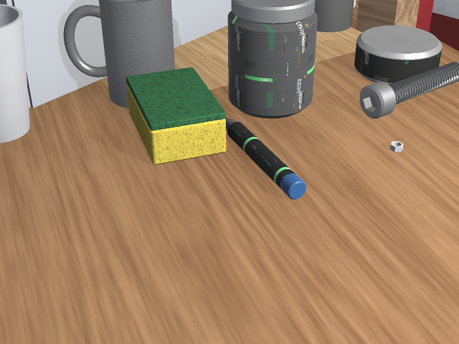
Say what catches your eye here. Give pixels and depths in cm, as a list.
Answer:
- sponge (176, 115): 55.0 cm
- bolt (399, 92): 62.4 cm

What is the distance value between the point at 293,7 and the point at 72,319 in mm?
314

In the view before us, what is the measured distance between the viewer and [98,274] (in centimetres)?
44.6

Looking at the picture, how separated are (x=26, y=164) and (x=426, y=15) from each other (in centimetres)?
228.3

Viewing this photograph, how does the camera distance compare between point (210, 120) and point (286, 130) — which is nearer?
point (210, 120)

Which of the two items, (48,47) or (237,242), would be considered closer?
(237,242)

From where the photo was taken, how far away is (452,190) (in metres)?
0.525

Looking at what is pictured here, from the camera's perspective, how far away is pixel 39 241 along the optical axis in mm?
476

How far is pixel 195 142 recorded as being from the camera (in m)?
0.559

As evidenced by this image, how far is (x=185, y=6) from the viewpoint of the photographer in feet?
2.489

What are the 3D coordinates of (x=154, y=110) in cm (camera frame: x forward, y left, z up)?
(55.8, 6.1, 5.0)

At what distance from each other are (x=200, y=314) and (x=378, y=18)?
0.491 m

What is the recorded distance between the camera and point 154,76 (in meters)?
0.614

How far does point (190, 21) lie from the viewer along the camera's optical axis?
77.4cm

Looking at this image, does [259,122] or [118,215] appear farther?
[259,122]

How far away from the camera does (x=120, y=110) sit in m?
0.643

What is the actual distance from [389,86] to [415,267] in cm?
21.6

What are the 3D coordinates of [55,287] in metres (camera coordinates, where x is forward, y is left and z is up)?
(0.436, 0.111, -0.074)
